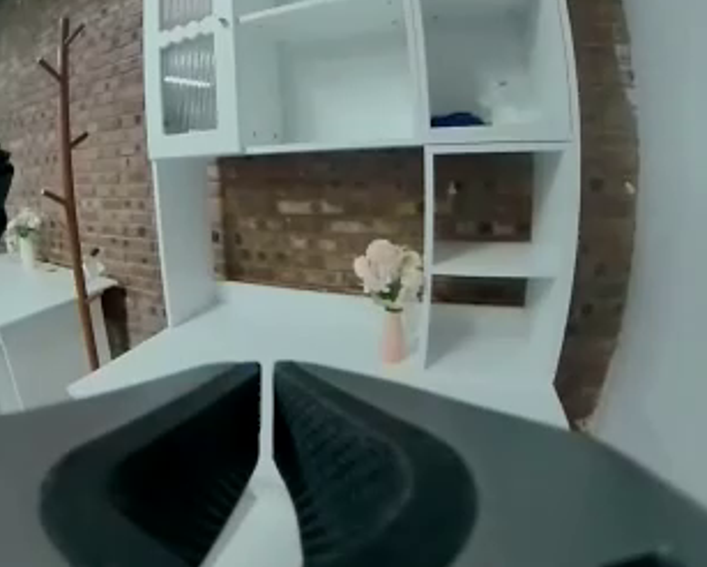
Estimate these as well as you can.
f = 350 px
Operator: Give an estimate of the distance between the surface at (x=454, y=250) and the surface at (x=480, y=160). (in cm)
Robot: 27.7 cm
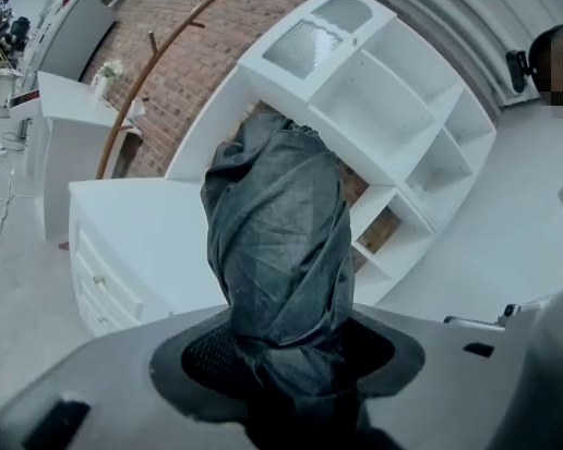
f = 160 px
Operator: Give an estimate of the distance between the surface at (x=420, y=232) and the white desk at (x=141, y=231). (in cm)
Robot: 96.9 cm
